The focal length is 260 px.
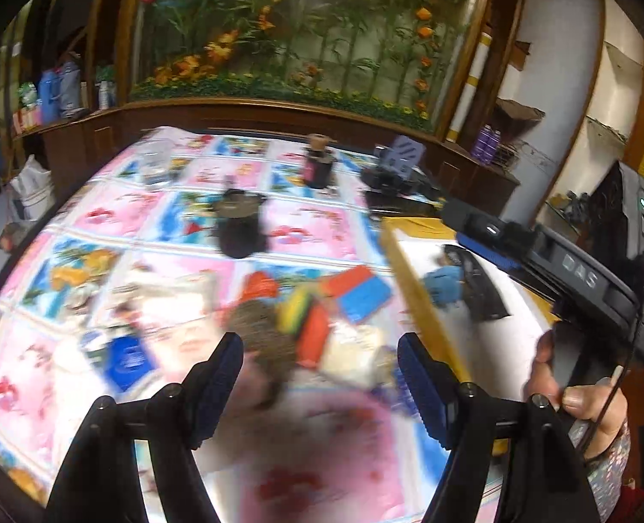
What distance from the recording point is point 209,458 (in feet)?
0.461

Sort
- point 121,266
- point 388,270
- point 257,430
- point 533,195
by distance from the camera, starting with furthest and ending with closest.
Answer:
1. point 533,195
2. point 388,270
3. point 121,266
4. point 257,430

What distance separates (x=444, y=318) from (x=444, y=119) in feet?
4.567

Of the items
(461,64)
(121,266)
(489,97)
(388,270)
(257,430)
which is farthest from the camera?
(489,97)

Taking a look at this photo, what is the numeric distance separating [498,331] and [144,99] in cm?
167.3

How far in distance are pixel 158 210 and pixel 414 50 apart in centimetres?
146.1

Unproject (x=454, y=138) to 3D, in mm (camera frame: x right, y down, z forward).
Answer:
(853, -794, 1413)

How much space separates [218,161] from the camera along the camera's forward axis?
477 millimetres

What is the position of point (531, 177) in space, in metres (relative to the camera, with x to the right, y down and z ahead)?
(1.309, -0.532, 1.198)

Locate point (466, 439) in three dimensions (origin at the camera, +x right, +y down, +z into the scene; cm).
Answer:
(3.9, 4.7, 5.0)

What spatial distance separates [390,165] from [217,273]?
0.369 m

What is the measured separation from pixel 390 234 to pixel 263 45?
4.103ft

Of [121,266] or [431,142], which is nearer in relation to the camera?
[121,266]

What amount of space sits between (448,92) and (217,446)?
166.4 cm

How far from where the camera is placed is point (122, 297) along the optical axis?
218 mm

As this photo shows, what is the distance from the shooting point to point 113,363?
0.141 m

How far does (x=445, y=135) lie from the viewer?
4.216ft

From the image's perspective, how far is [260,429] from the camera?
0.553 ft

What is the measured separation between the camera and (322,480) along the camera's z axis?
146 millimetres

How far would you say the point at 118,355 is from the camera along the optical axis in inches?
5.86

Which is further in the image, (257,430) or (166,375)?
(257,430)

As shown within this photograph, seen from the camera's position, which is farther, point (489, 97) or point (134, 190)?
point (489, 97)

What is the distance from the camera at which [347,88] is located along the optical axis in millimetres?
1160
